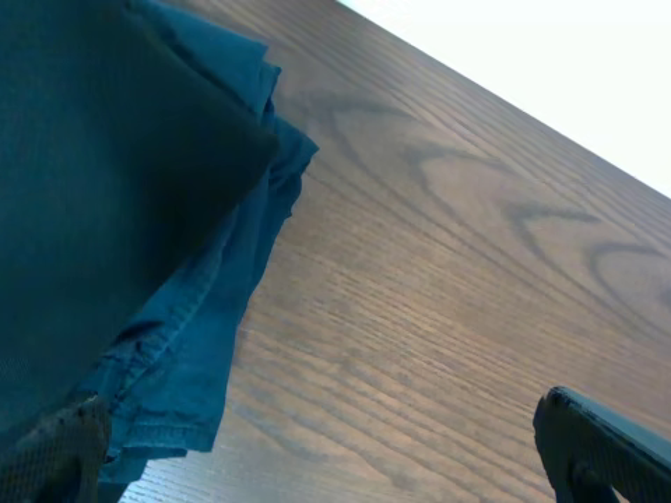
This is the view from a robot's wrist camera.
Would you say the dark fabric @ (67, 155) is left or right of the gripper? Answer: left
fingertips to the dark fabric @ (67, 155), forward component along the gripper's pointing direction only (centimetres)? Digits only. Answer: 10.9
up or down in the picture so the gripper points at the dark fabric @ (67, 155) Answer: up
